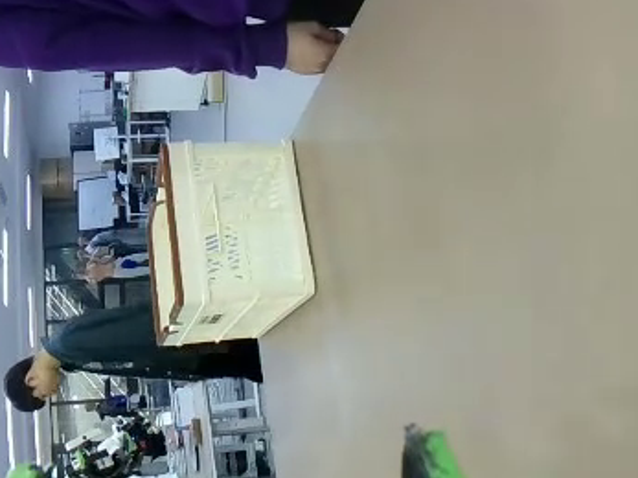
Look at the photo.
farther target (the spot at (478, 21), the spot at (357, 445))	spot at (357, 445)
the spot at (478, 21) ↔ the spot at (263, 15) distance (cm)	41
the spot at (263, 15) distance from viewpoint (cm)	86
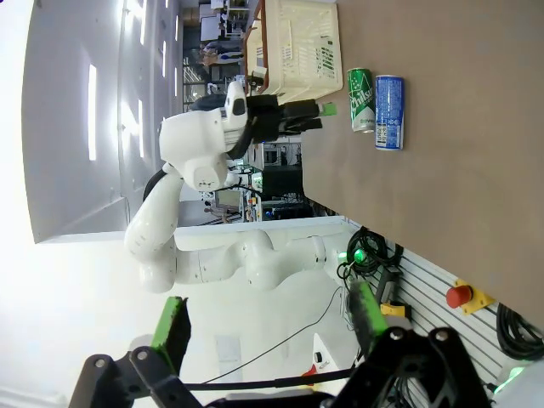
farther target (the spot at (505, 367), the spot at (369, 248))	spot at (369, 248)
the spot at (503, 131) ↔ the spot at (505, 367) distance (cm)	41
the spot at (503, 131) distance from viewpoint (cm)	29
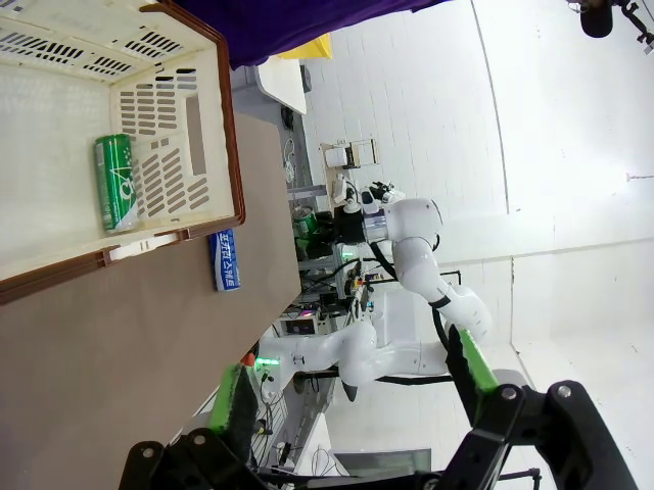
farther target (the spot at (224, 160), the spot at (567, 337))	spot at (567, 337)
the spot at (509, 89) ↔ the spot at (340, 135) distance (cm)	215
the spot at (335, 153) distance from viewpoint (cm)	269
